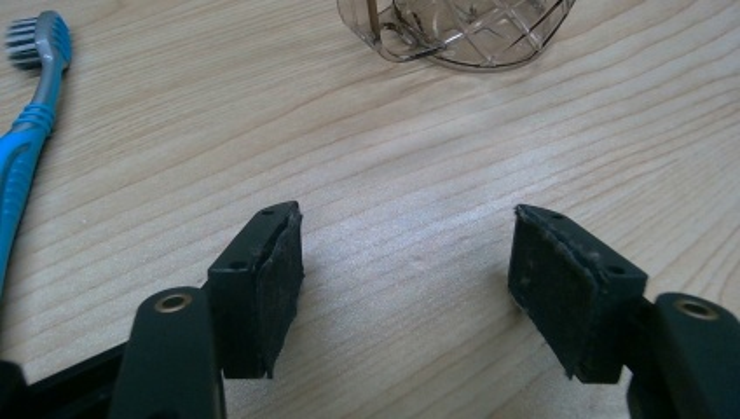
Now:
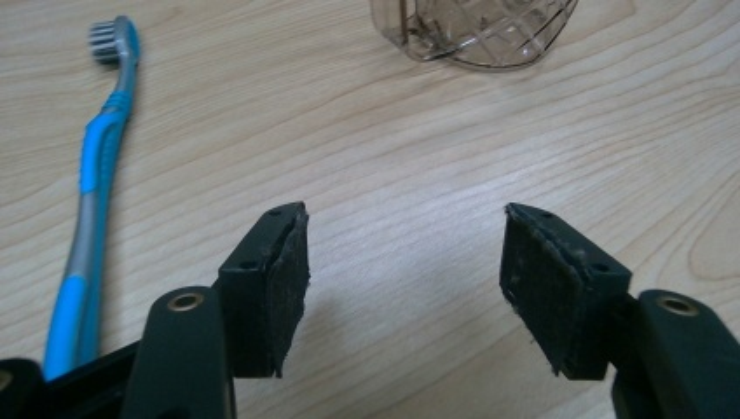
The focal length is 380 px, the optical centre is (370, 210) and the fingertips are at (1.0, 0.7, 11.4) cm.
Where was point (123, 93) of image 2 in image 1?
[42, 106]
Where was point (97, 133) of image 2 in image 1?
[3, 156]
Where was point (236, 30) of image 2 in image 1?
[187, 27]
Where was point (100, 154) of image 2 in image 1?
[5, 182]
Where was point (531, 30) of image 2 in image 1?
[527, 23]
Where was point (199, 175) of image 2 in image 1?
[131, 205]
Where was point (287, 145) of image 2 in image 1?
[237, 167]
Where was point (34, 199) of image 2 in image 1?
out of view
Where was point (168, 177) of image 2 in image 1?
[93, 207]
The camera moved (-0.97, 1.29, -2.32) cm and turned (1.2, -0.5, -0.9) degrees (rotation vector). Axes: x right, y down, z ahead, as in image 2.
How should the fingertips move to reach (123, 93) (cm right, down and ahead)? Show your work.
Match in image 1: (42, 106)
Lens distortion: small
With the camera's turn undone = (42, 106) rotated by (-1.2, 0.5, 0.9) degrees = (51, 110)
Disparity in x = 51 - 123 = -72 px
Pixels from centre = 51 - 370 = -319 px
Depth = (focal length * move right - pixels from centre * move ahead) / disparity = (380 * (-0.97) - (-319) * (-2.32)) / (-72) = (-368.6 - 740.08) / (-72) = -1108.68 / (-72) = 15.4 cm
Right of the camera = (x - centre x) * depth / focal length = (123 - 370) * 15.4 / 380 = -10.0 cm
Down from the camera = (y - centre y) * depth / focal length = (93 - 210) * 15.4 / 380 = -4.7 cm
From the fingertips = (right, down, depth) - fingertips = (-10.0, -4.7, 15.4) - (1.0, 0.7, 11.4) = (-11.0, -5.4, 4.0) cm
Between the fingers? no
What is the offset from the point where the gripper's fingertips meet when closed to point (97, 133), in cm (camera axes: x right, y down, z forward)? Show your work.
Match in image 1: (3, 156)
Lens distortion: small
With the camera's turn undone = (3, 156) rotated by (-1.2, 0.5, 0.9) degrees = (11, 159)
Disparity in x = 11 - 97 = -86 px
Pixels from centre = 11 - 370 = -359 px
Depth = (focal length * move right - pixels from centre * move ahead) / disparity = (380 * (-0.97) - (-359) * (-2.32)) / (-86) = (-368.6 - 832.88) / (-86) = -1201.48 / (-86) = 14.0 cm
Right of the camera ~ -10.2 cm
Down from the camera ~ -2.9 cm
From the fingertips = (right, down, depth) - fingertips = (-10.2, -2.9, 14.0) - (1.0, 0.7, 11.4) = (-11.2, -3.6, 2.6) cm
Between the fingers? no
